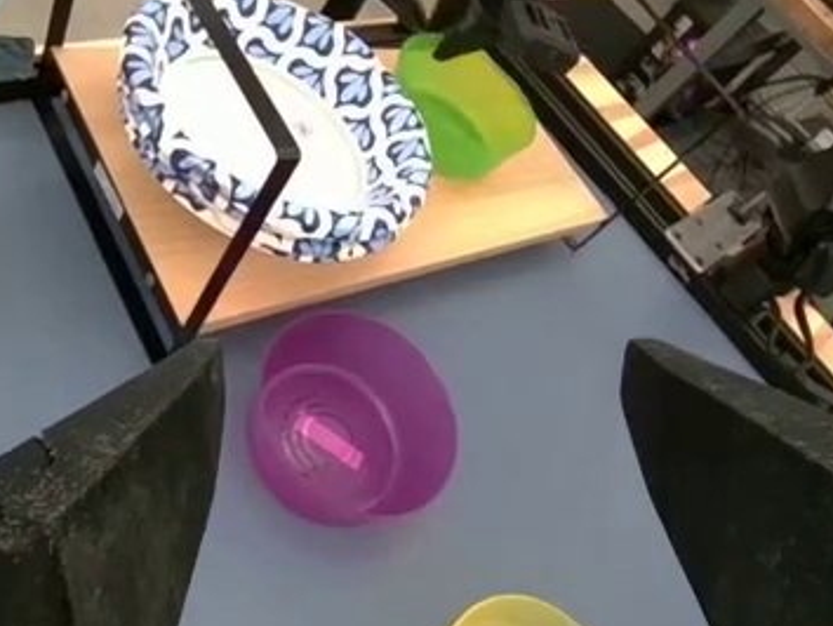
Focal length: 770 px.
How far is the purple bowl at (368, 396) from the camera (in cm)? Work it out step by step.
True span ≈ 11.2 cm
Edge pixels: (255, 418), (455, 418)
Apparent span = 455 − 255 = 200 px
Distance = focal length × true span / apparent span = 770 × 11.2 / 200 = 43.1 cm
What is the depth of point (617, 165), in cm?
80.1
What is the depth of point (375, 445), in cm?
44.4
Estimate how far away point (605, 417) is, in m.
0.559
